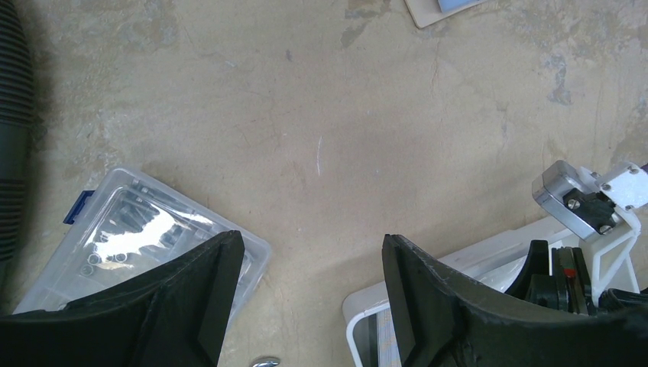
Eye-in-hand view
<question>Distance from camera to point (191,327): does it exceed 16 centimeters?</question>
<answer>no</answer>
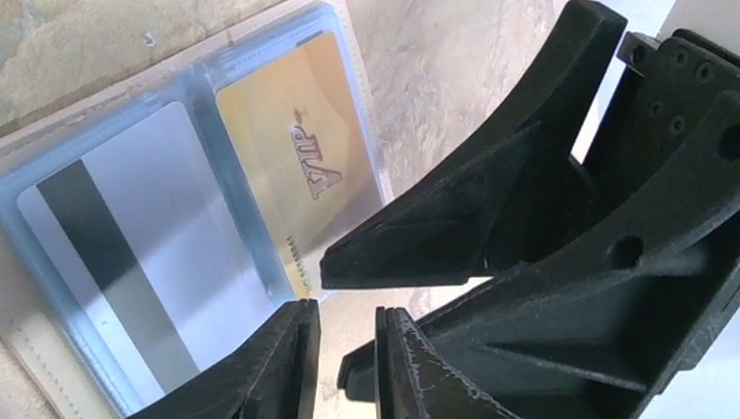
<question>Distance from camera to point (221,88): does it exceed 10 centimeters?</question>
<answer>yes</answer>
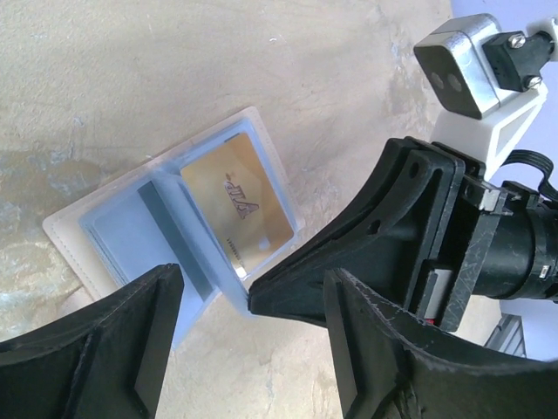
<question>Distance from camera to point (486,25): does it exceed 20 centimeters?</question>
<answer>no</answer>
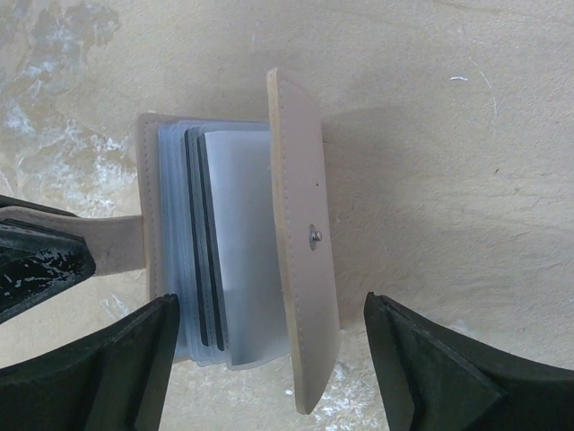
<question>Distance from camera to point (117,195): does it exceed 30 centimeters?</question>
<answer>no</answer>
